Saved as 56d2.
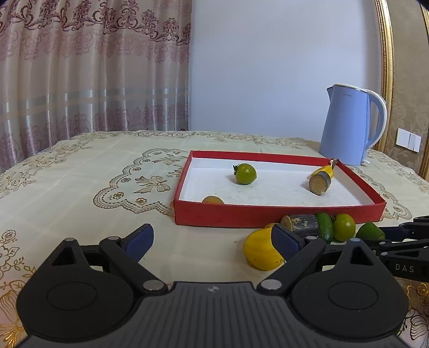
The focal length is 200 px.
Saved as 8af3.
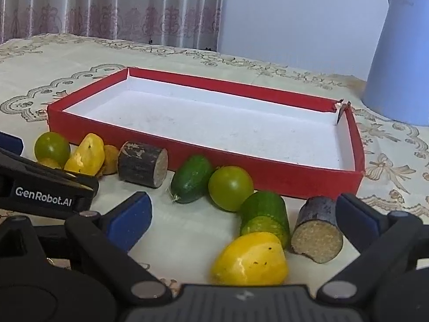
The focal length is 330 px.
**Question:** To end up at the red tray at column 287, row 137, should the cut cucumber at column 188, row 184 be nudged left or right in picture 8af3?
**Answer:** Right.

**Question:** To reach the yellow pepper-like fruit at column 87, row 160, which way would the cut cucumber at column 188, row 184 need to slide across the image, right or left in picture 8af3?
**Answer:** Left.

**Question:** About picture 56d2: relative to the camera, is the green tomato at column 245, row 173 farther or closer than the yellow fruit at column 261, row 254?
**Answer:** Farther.

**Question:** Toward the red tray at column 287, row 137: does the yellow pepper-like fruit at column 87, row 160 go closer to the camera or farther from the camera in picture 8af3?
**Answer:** Farther.

